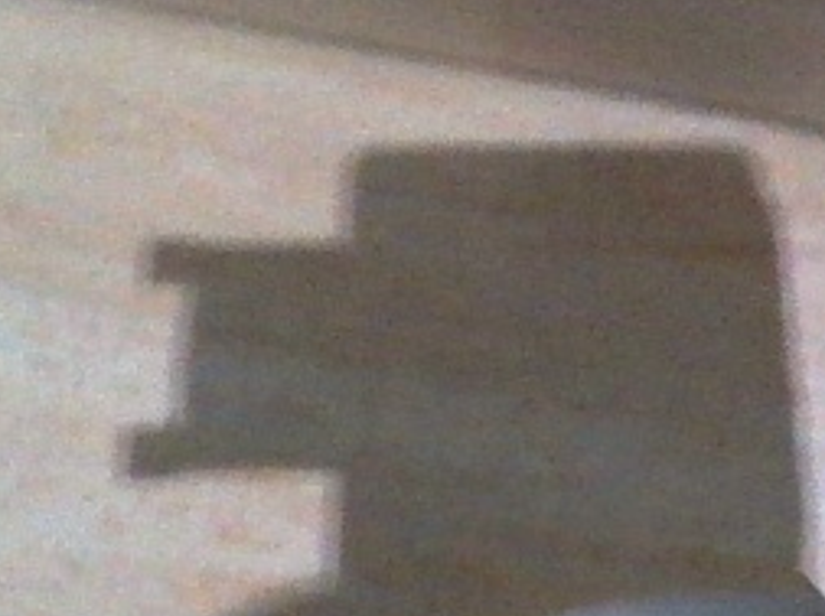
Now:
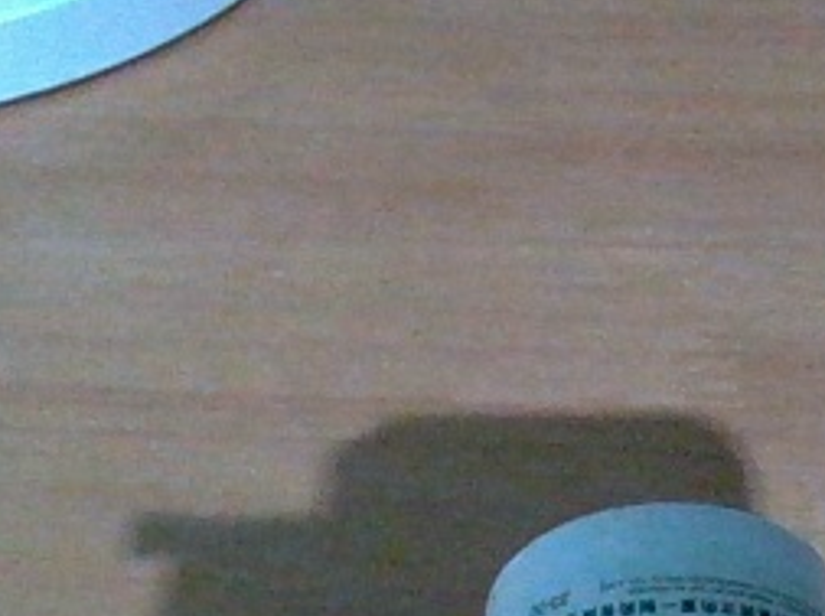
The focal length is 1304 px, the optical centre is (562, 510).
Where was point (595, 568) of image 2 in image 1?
moved
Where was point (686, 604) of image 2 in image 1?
moved
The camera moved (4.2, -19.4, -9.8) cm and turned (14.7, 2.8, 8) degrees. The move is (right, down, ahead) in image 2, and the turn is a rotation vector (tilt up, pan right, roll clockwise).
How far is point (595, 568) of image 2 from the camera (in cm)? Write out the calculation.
In image 1: it moved, so can't triangulate
Depth ≈ 10.2 cm
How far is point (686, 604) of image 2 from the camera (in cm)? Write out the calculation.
In image 1: it moved, so can't triangulate
Depth ≈ 9.8 cm
